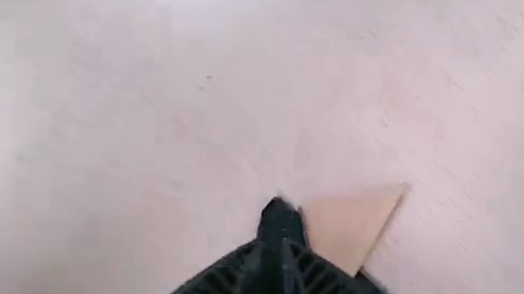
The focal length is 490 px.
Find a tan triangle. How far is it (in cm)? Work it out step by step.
Position in the image: (344, 228)
Edges: (324, 198), (381, 231)
Apparent size = √((381 − 324)² + (231 − 198)²) = 66 px
Real size ≈ 2.2 cm
Distance from the camera = focal length × real size / apparent size = 490 × 2.2 / 66 = 16.3 cm
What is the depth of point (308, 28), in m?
0.165
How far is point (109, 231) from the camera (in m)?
0.151
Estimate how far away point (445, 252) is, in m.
0.168
